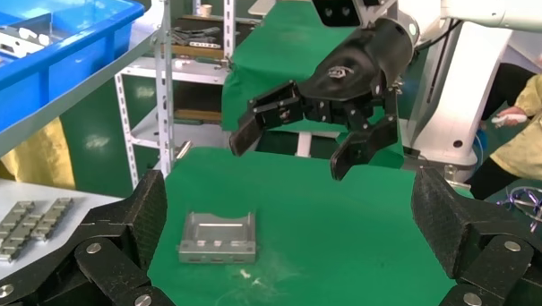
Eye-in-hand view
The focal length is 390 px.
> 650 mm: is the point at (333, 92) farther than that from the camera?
Nope.
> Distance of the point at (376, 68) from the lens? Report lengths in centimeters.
It's about 33.4 cm away.
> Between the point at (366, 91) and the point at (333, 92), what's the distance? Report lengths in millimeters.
It's about 27 mm.
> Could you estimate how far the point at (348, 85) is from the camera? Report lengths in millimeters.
Its depth is about 328 mm.
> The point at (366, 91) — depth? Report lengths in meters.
About 0.326 m from the camera.
